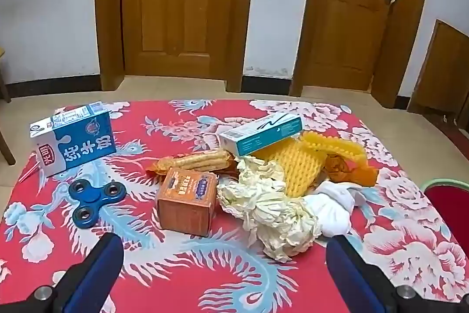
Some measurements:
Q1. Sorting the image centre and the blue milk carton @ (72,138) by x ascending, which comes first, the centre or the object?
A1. the object

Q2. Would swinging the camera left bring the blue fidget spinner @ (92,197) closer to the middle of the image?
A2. yes

